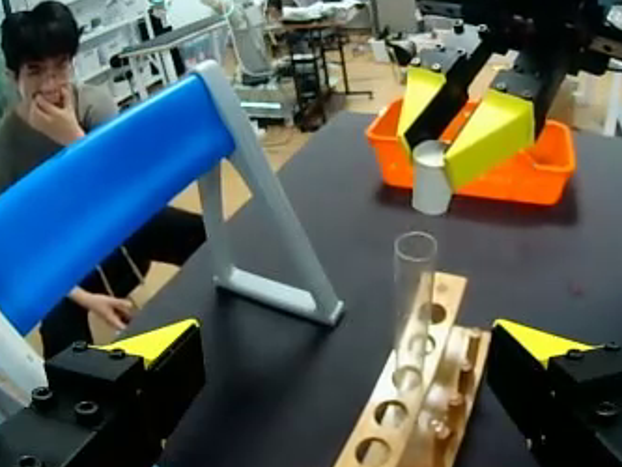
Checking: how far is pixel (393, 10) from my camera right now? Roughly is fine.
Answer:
343 centimeters.
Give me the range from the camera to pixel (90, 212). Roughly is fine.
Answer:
22 centimeters.
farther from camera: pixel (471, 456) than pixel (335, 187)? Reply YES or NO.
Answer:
NO.
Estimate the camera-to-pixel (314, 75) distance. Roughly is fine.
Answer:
268 centimeters.
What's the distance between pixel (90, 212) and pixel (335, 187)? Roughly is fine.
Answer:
43 centimeters.
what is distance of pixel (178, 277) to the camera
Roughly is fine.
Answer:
51 centimeters.
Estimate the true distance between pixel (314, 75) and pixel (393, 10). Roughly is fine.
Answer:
153 centimeters.
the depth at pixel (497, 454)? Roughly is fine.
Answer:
26 centimeters.
